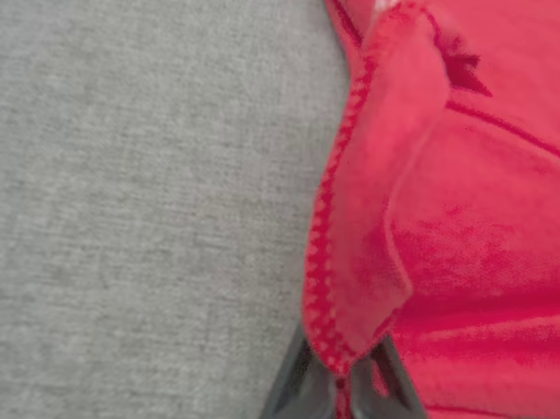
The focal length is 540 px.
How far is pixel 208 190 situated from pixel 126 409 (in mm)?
50

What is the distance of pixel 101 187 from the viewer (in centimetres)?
11.9

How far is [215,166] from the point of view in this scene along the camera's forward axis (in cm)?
12.6

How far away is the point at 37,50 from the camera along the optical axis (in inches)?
5.73

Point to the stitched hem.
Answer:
[326, 309]

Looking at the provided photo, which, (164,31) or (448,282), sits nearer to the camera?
(448,282)

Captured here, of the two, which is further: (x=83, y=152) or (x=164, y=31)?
(x=164, y=31)

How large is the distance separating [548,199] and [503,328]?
31mm

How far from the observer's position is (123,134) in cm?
13.0

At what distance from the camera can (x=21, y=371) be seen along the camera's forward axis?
0.09 m

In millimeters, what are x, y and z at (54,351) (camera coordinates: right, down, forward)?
(-39, 25, 96)

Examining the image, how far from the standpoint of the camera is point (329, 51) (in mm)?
161

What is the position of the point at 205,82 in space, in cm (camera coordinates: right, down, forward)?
(-1.8, -3.1, 14.5)

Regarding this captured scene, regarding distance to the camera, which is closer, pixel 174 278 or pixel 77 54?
pixel 174 278

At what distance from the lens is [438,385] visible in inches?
3.84

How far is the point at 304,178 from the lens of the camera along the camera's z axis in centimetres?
12.7

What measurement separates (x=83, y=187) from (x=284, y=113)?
51mm

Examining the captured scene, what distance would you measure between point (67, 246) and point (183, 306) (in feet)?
0.08
